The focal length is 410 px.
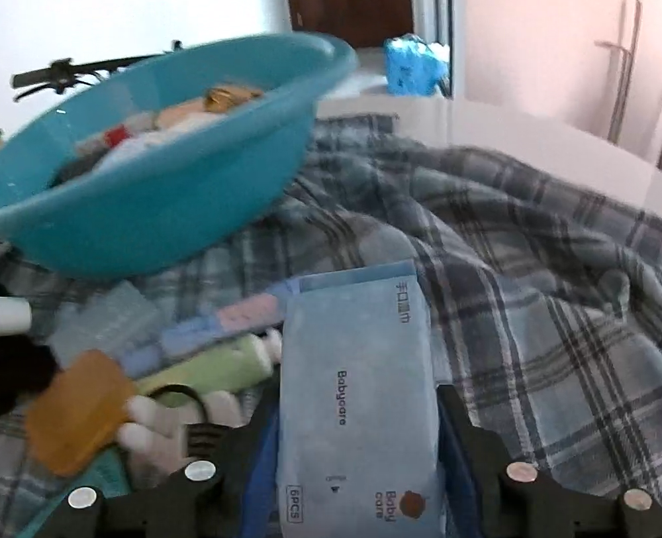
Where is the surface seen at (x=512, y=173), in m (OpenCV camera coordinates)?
(0.127, -0.069, 0.263)

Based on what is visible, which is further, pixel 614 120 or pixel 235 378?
pixel 614 120

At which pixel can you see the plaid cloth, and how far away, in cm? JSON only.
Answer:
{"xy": [589, 311], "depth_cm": 16.0}

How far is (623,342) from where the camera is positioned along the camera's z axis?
0.465 ft

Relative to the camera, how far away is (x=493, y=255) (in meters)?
0.223

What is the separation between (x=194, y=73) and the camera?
39.8 cm

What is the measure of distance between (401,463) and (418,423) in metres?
0.011

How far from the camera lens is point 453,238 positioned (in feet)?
0.732

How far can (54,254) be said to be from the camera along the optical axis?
20.9cm

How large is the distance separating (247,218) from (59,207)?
13.0cm

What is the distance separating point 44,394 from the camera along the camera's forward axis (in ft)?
0.512

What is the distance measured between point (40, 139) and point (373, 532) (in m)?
0.444

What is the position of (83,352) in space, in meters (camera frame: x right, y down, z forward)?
(-0.122, 0.039, 0.169)

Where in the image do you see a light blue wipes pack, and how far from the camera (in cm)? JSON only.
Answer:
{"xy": [357, 411], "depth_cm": 9.7}

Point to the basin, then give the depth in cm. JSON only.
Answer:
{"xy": [145, 218], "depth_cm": 20.6}

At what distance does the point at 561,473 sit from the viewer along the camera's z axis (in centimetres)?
12.6

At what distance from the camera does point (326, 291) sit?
12.1 cm

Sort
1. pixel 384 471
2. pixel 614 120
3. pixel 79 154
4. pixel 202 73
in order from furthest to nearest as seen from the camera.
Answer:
pixel 614 120 → pixel 202 73 → pixel 79 154 → pixel 384 471

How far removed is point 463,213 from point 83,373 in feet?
0.755

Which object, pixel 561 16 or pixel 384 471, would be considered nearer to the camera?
pixel 384 471
